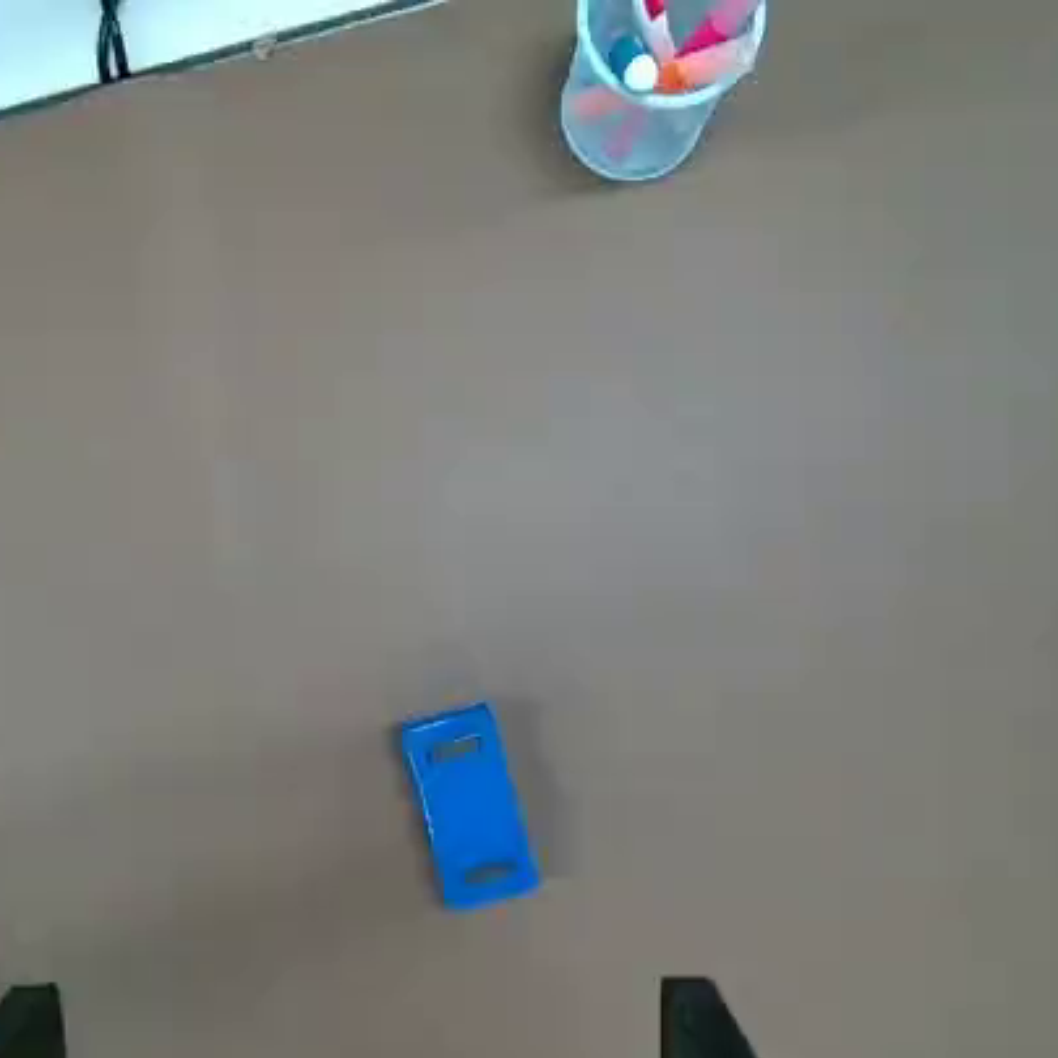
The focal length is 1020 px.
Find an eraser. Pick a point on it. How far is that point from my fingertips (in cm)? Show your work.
Where the fingertips would meet: at (371, 985), depth ≈ 15.6 cm
Eraser: at (468, 808), depth ≈ 55.7 cm
Forward = object depth - fingertip depth = 55.7 - 15.6 = 40.1 cm
Right of the fingertips ≈ 3.2 cm
Down from the fingertips ≈ 4.3 cm
Total distance = sqrt(forward^2 + right^2 + down^2) = sqrt(40.1^2 + 3.2^2 + 4.3^2) = 40.5 cm
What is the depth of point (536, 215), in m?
0.58
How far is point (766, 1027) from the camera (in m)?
0.59
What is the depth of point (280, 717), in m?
0.59
